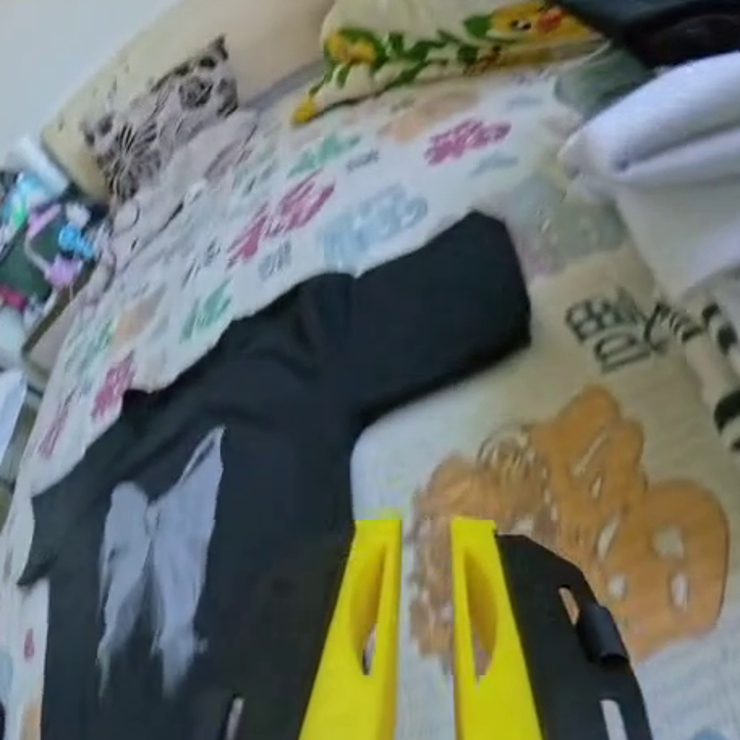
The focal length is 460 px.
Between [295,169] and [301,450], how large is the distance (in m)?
0.765

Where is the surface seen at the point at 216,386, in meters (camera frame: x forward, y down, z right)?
(0.558, 0.012, -0.187)

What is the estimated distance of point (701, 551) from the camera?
206 mm

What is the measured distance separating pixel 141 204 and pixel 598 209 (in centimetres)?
163.9

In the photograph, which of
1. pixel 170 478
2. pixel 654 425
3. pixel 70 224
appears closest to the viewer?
pixel 654 425

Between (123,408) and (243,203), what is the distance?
0.556m

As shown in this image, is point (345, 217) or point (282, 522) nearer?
point (282, 522)

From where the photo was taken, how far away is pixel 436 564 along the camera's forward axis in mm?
281

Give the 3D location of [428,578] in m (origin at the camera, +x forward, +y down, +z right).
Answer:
(0.277, 0.135, 0.037)

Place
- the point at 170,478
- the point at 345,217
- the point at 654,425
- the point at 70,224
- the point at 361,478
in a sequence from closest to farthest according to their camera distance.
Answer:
1. the point at 654,425
2. the point at 361,478
3. the point at 170,478
4. the point at 345,217
5. the point at 70,224

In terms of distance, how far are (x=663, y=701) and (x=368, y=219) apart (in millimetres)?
621

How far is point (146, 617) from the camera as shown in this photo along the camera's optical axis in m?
0.406

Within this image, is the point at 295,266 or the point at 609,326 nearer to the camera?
the point at 609,326

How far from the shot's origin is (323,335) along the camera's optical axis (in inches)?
19.08

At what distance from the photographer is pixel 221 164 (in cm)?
146.5

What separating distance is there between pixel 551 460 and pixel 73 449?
0.871 meters

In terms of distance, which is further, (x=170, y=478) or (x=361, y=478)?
(x=170, y=478)

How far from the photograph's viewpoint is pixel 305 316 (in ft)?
1.688

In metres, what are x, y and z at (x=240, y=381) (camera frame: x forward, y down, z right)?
(0.534, 0.008, -0.149)

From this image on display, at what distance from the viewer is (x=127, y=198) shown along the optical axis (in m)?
1.755

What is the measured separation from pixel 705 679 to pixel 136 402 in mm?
730

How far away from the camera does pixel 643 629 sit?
0.634 ft

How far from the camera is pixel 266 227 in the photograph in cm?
82.7
